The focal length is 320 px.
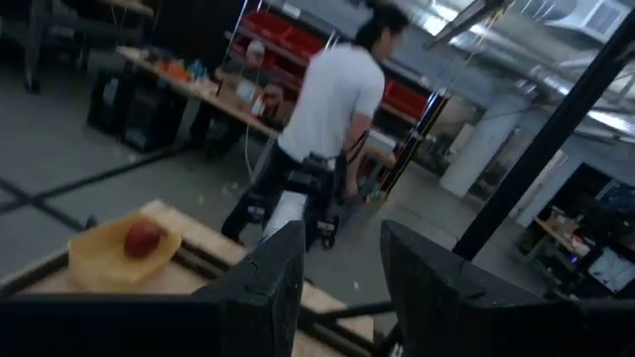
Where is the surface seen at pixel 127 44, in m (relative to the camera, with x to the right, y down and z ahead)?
(-2.243, -1.604, 3.713)

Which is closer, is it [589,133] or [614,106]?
[614,106]

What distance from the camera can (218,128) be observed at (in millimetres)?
3591

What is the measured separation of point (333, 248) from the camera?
308.9 centimetres

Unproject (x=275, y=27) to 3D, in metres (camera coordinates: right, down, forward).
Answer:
(-0.625, -2.172, 4.505)

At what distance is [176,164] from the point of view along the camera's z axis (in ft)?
10.166

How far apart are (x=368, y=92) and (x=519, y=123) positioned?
15.857 feet

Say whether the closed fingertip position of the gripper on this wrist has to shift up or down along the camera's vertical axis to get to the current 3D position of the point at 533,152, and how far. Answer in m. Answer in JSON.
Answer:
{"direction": "up", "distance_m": 0.074}

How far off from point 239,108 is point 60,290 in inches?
97.37

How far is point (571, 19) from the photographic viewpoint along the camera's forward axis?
3.670m

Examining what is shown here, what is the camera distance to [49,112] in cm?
284.7

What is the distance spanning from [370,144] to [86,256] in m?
2.317

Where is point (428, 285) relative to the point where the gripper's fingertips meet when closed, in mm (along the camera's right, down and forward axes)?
(15, 5, -37)

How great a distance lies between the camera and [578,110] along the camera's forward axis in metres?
0.555

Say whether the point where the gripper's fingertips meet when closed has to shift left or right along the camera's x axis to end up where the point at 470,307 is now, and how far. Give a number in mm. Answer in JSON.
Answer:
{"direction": "right", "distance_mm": 17}

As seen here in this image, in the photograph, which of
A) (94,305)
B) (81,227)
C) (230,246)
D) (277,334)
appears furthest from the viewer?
(81,227)

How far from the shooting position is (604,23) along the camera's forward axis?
3518mm

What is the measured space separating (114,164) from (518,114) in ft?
18.491

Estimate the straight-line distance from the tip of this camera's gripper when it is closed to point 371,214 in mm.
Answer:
4260

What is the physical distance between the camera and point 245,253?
3.175ft

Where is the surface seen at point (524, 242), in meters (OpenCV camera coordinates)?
(3.458, 1.031, 5.383)

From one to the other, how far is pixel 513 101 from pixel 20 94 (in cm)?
628.8

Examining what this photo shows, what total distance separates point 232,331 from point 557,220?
6.225 metres

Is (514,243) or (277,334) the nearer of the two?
(277,334)

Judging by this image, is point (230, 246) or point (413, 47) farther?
point (413, 47)

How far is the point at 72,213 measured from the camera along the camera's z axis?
77.36 inches

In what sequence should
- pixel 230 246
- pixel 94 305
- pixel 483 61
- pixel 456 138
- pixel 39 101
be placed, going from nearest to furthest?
pixel 94 305 < pixel 230 246 < pixel 39 101 < pixel 483 61 < pixel 456 138
